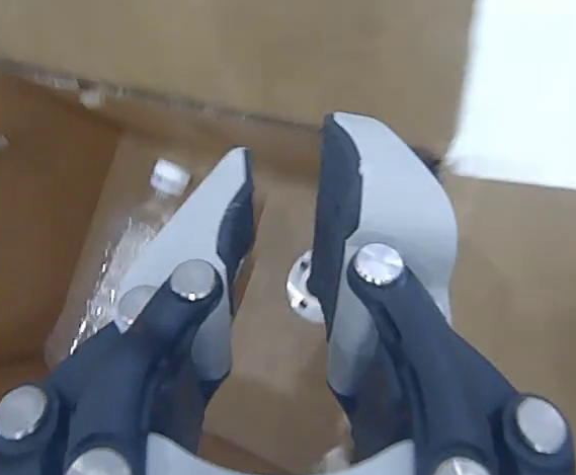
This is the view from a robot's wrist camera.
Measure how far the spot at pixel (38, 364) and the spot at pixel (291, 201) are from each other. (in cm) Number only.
25.8
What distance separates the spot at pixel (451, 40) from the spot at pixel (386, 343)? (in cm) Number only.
12.3
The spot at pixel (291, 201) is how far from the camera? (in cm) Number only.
39.9
